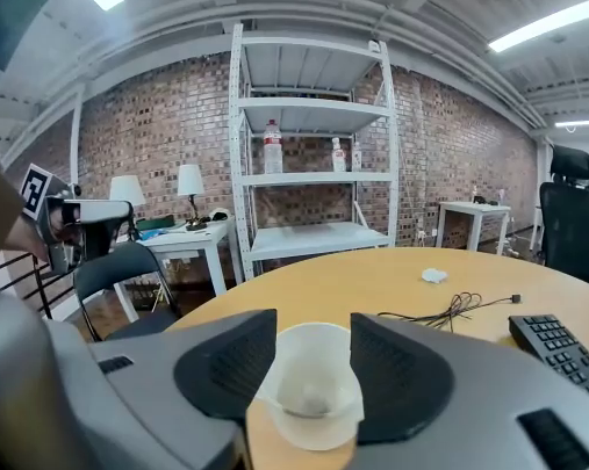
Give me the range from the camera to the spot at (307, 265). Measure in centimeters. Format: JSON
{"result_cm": 47.8}
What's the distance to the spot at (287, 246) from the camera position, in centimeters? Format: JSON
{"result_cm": 99.7}
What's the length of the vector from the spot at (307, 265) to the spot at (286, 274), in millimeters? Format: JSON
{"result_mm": 73}
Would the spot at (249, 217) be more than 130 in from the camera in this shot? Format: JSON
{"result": false}
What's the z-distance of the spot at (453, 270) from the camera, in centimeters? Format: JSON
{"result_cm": 32.4}
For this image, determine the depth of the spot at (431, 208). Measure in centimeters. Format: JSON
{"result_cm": 161.1}
